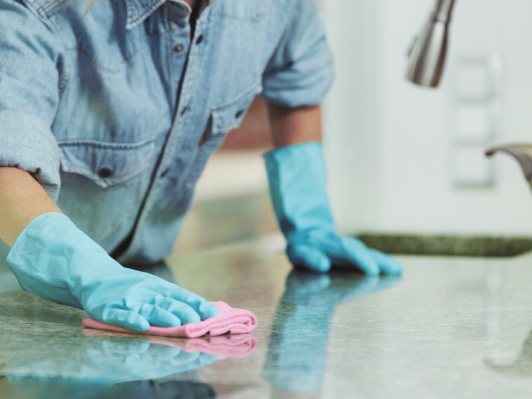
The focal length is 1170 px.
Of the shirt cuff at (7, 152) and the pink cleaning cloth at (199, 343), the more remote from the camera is the shirt cuff.
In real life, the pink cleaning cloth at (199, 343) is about 7 in long.
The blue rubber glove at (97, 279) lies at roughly 50 in from the camera.
